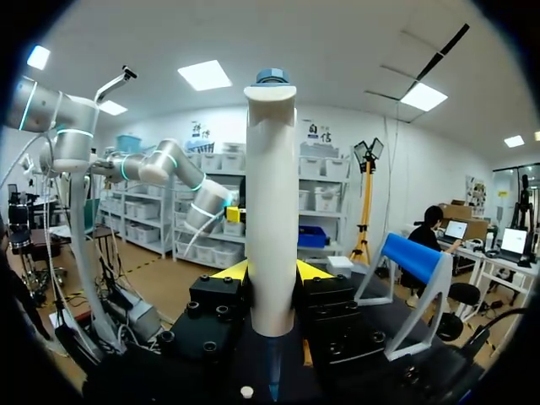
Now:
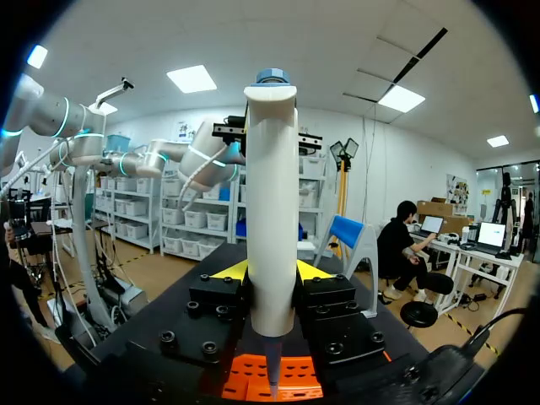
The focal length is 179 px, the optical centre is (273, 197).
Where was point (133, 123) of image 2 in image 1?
[145, 123]
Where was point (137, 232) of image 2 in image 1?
[149, 236]
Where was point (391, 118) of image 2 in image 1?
[412, 117]
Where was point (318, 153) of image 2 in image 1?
[340, 154]
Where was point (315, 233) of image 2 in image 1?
[336, 239]
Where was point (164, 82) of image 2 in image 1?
[175, 79]
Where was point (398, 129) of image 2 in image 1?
[418, 129]
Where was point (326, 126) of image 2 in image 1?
[348, 126]
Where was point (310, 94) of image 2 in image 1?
[333, 92]
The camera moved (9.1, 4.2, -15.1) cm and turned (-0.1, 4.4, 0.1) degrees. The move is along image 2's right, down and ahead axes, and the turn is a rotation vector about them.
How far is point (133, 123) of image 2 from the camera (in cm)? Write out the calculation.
In image 1: (145, 123)
Lens distortion: too large to triangulate
Estimated depth ≈ 291.1 cm
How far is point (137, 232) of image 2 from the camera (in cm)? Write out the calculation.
In image 1: (149, 236)
Lens distortion: too large to triangulate
Estimated depth ≈ 241.5 cm
